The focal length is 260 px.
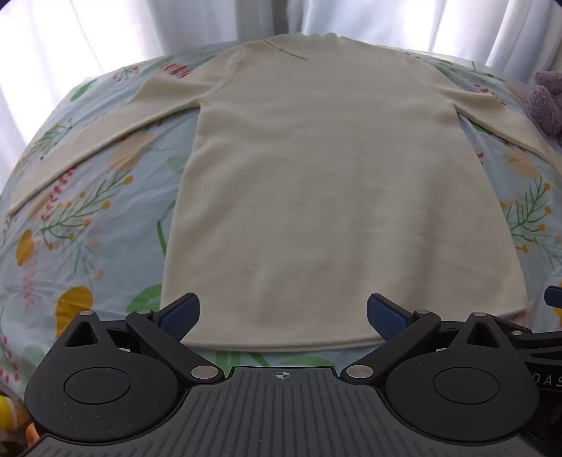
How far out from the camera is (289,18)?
443 mm

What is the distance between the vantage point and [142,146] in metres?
0.318

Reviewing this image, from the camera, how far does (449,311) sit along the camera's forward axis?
0.653 ft

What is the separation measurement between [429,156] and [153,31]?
2.018 ft

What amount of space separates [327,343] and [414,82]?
436mm

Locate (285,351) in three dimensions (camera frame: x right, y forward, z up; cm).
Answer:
(0.2, 19.6, -9.4)

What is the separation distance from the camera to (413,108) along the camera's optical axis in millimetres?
325

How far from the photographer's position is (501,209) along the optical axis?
0.246 m

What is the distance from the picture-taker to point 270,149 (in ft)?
0.954

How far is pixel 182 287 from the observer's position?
0.222 metres

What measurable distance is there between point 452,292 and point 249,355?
0.192m

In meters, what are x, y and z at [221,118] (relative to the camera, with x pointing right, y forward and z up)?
(-0.080, 0.317, 0.150)

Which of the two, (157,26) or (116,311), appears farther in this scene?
(157,26)

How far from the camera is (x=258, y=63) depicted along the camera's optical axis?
39.4 centimetres

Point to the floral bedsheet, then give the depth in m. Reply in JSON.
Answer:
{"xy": [87, 218], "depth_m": 0.267}

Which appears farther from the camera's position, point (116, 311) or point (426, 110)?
point (426, 110)

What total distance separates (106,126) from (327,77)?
14.95 inches

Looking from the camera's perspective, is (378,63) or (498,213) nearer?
(498,213)
